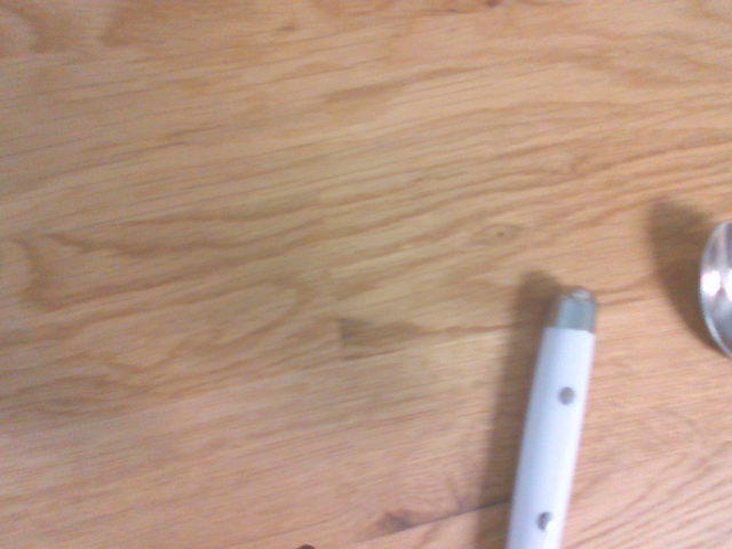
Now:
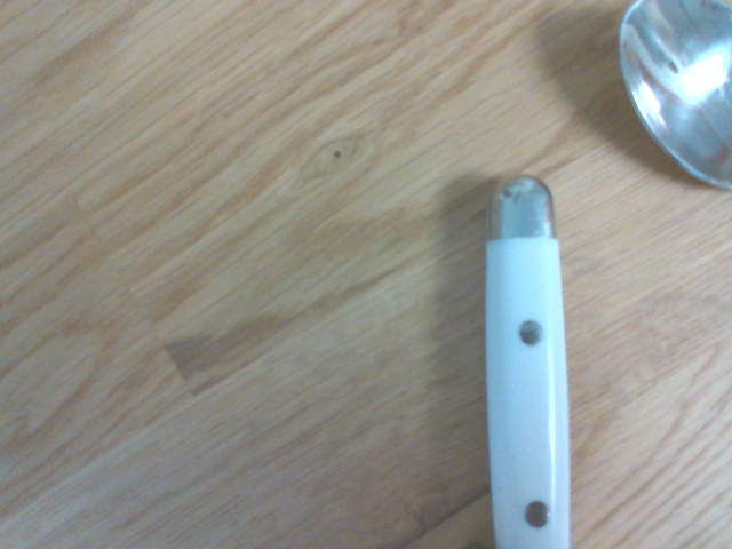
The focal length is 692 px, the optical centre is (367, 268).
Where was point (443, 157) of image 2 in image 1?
[565, 264]
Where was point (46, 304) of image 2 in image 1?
[269, 256]
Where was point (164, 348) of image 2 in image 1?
[337, 319]
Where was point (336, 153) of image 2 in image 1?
[500, 233]
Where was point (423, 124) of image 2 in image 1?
[561, 237]
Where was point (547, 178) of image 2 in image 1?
[622, 305]
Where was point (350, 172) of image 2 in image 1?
[503, 249]
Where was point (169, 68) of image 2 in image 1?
[412, 128]
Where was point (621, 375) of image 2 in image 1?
[621, 452]
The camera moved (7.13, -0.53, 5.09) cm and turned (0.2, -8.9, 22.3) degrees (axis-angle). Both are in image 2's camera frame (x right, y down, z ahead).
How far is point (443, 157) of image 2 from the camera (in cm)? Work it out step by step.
In image 1: (565, 264)
Lens distortion: small
Corrected for the turn = (565, 264) rotated by (-0.2, 8.9, -22.3) degrees = (668, 166)
Disparity in x = 668 − 443 = 225 px
Pixels from centre = 668 − 367 = 301 px
Depth = (focal length × move right − pixels from centre × move ahead) ÷ disparity = (692 × 7.13 − 301 × 5.09) ÷ 225 = (4933.96 − 1532.09) ÷ 225 = 3401.87 ÷ 225 = 15.1 cm
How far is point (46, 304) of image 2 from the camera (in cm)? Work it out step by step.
In image 1: (269, 256)
Lens distortion: small
Corrected for the turn = (269, 256) rotated by (-0.2, 8.9, -22.3) degrees = (378, 276)
Disparity in x = 378 − 46 = 332 px
Pixels from centre = 378 − 367 = 11 px
Depth = (focal length × move right − pixels from centre × move ahead) ÷ disparity = (692 × 7.13 − 11 × 5.09) ÷ 332 = (4933.96 − 55.99) ÷ 332 = 4877.97 ÷ 332 = 14.7 cm
